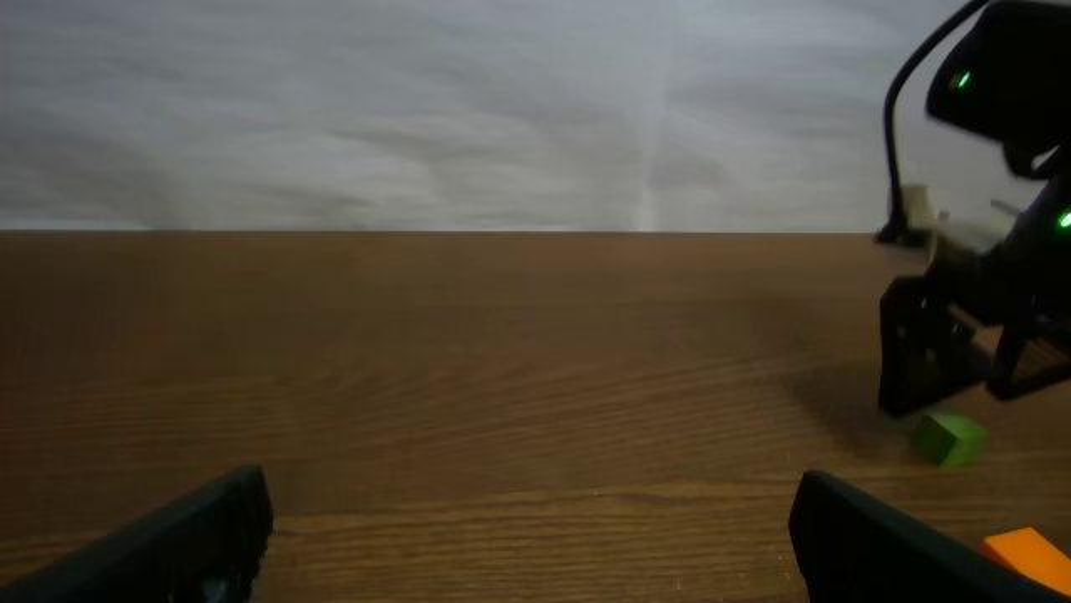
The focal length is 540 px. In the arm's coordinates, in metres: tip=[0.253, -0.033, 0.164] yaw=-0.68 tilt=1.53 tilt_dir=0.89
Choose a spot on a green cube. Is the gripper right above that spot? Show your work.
Green cube: pixel (948, 439)
Going straight down, the gripper lands: below the picture
Error right in the picture ≈ 0.282 m
Error up in the picture ≈ 0.203 m
Picture right, in the arm's axes = (cos(yaw), sin(yaw)) = (cos(-0.68), sin(-0.68)) = (0.778, -0.629)
Picture up, in the arm's axes = (-sin(yaw), cos(yaw)) = (0.629, 0.778)
Move = error right × picture right + error up × picture up = 0.282 × (0.778, -0.629) + 0.203 × (0.629, 0.778) = (0.347, -0.019) m
Target = tip + move = (0.253, -0.033) + (0.347, -0.019) = (0.600, -0.052) m
Distance to move = √(0.347² + (-0.019)²) = 0.348 m
Lined up (within 0.02 m)? 0.348 ≥ 0.02, so no
